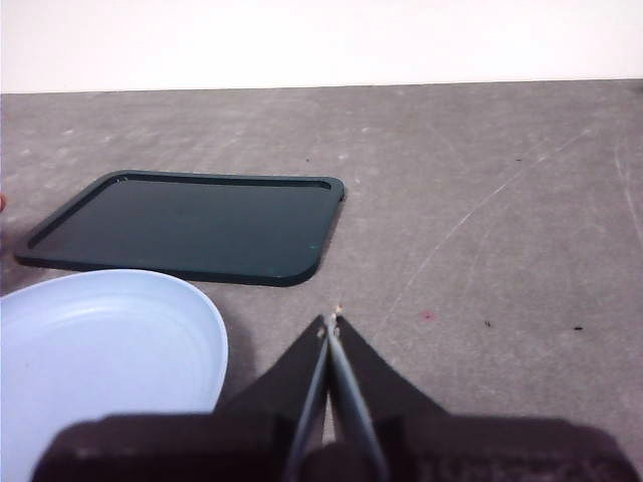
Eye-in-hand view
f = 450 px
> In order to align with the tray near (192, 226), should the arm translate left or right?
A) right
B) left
B
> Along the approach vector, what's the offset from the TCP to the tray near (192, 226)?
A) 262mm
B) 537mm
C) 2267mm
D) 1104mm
A
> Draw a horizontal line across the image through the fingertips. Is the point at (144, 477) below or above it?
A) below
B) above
A
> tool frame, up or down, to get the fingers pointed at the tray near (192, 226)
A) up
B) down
B
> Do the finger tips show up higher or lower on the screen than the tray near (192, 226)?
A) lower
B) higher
A
